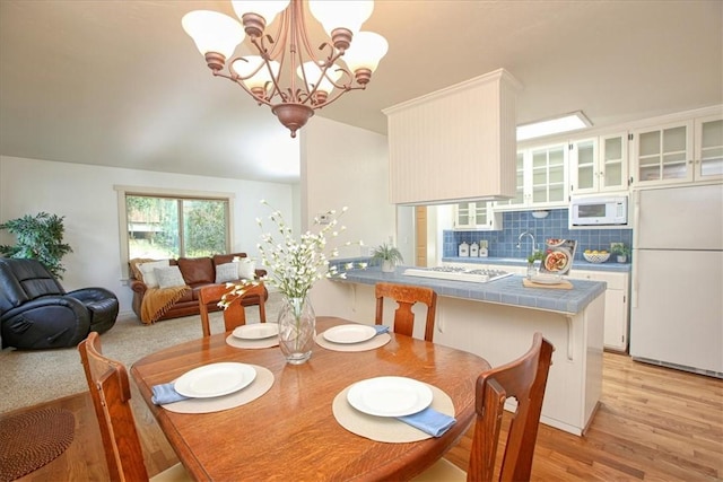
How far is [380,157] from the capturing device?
3574 mm

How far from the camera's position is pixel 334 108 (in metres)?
2.83

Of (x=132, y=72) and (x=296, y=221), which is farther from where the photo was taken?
(x=296, y=221)

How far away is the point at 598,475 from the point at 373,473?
165cm

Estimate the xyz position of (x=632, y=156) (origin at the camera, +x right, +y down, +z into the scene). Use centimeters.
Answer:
(267, -84, 329)

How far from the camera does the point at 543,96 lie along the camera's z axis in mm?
2572

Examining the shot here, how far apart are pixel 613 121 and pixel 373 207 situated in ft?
8.05

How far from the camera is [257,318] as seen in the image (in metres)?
4.82

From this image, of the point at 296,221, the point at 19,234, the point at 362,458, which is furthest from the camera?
the point at 296,221

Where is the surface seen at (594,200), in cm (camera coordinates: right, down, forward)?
(241, -42, 345)

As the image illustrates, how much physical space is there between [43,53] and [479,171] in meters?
3.13

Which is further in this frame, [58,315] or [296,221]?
[296,221]

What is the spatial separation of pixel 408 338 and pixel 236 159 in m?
4.63

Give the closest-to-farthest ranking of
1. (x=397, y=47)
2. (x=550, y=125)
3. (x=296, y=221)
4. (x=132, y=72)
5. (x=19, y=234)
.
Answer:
(x=397, y=47), (x=132, y=72), (x=550, y=125), (x=19, y=234), (x=296, y=221)

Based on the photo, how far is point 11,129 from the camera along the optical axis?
365 cm

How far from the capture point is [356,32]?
4.21 feet

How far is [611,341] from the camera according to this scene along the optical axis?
3.28 meters

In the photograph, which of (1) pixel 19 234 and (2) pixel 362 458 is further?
(1) pixel 19 234

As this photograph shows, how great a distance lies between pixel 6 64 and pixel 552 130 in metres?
4.66

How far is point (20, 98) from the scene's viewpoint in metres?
2.99

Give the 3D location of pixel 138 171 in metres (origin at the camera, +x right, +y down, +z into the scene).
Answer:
(-3.69, -1.16, 5.51)

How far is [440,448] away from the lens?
0.83m

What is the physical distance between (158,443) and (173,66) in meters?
2.70
